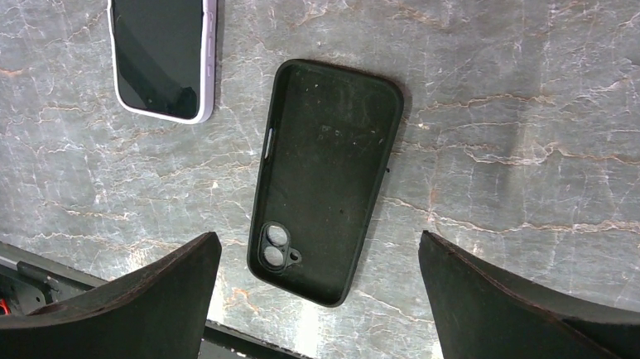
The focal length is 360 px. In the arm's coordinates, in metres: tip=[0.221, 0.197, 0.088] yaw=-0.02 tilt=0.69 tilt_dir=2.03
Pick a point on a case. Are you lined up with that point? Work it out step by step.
Case: at (324, 182)
Where the gripper would land, going straight down: (364, 193)
Error right in the image ≈ -0.025 m
Error up in the image ≈ 0.004 m
Image right, in the arm's axes = (cos(yaw), sin(yaw)) = (cos(-0.02), sin(-0.02)) = (1.000, -0.020)
Image up, in the arm's axes = (-sin(yaw), cos(yaw)) = (0.020, 1.000)
Move = error right × image right + error up × image up = -0.025 × (1.000, -0.020) + 0.004 × (0.020, 1.000) = (-0.025, 0.005) m
New position = tip + move = (0.221, 0.197) + (-0.025, 0.005) = (0.196, 0.202) m
Distance to move = √((-0.025)² + 0.005²) = 0.025 m
Lined up (within 0.02 m)? 0.025 ≥ 0.02, so no
